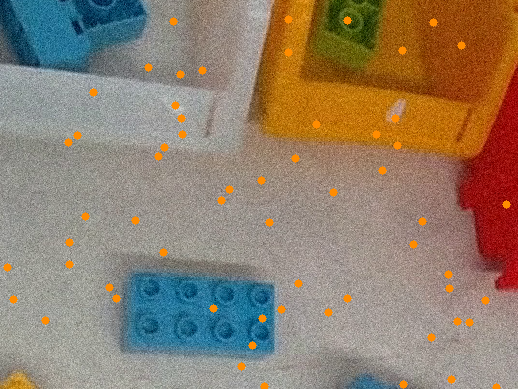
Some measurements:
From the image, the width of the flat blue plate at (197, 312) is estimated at 0.033 meters.
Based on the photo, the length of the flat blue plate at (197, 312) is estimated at 0.066 meters.
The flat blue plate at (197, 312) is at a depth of 0.323 meters.
